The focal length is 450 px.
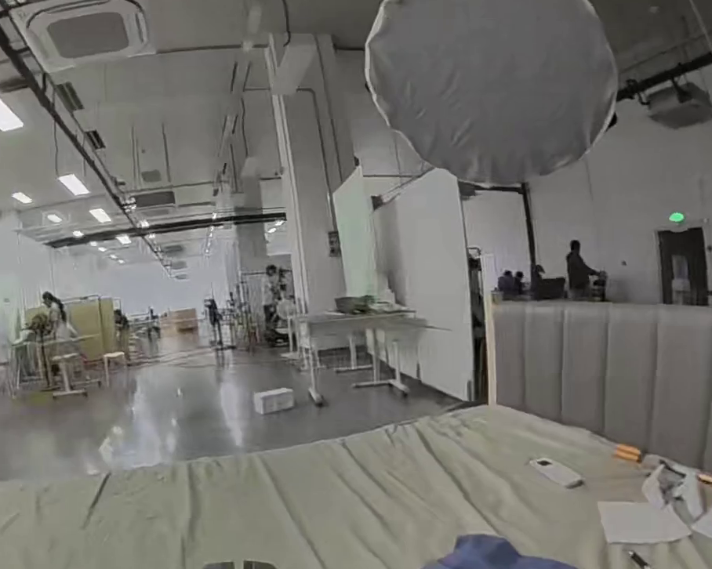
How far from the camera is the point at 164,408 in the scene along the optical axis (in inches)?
152.27

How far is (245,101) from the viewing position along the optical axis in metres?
7.412

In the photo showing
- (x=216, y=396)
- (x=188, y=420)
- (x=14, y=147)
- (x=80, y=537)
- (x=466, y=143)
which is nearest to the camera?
(x=80, y=537)

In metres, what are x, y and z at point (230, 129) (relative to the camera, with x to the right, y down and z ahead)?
(-2.133, -2.891, 7.719)

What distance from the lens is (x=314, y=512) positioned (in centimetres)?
80.1

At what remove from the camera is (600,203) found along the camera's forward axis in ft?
26.237

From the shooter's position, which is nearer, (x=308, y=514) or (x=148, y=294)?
(x=308, y=514)

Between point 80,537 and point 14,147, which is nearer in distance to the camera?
point 80,537

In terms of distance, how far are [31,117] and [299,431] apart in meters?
6.580

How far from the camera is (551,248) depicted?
8.830 meters

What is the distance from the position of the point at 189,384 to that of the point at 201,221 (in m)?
3.826

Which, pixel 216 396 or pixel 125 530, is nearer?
pixel 125 530

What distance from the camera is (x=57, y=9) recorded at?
241.4cm

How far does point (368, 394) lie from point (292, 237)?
11.048ft

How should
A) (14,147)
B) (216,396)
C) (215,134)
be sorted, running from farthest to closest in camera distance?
(215,134) → (14,147) → (216,396)

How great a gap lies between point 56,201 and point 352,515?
849.9 cm

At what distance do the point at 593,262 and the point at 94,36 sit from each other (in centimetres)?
851.0

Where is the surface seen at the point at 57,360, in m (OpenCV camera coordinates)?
(-3.909, 0.897, 4.917)

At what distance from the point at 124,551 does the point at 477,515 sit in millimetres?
656

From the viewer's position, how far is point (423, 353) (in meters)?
3.888

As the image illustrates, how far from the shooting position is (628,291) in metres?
7.584

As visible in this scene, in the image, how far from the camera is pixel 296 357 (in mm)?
6417

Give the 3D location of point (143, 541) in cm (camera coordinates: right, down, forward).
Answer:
(-37.1, 46.7, 64.9)
